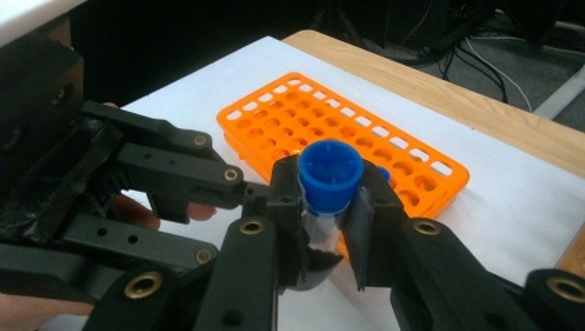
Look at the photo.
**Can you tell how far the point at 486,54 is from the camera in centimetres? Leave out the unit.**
156.4

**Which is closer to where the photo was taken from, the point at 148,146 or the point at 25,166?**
point at 25,166

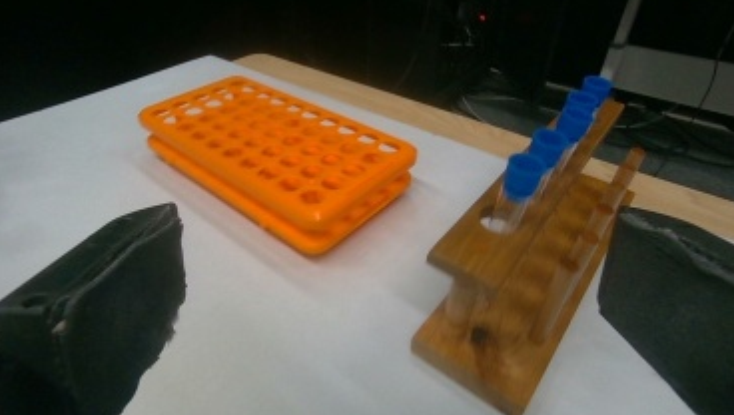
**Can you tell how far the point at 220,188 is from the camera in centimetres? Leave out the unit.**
35.1

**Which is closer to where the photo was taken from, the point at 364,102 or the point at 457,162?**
point at 457,162

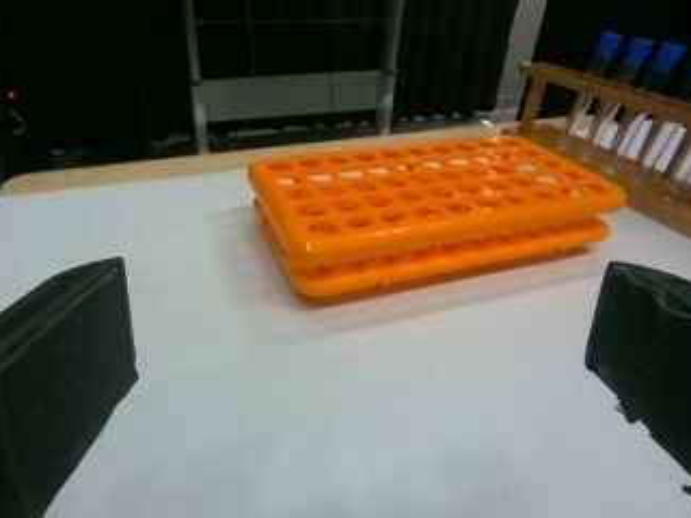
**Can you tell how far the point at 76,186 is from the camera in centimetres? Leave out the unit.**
43.6

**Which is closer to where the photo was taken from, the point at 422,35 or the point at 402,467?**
point at 402,467

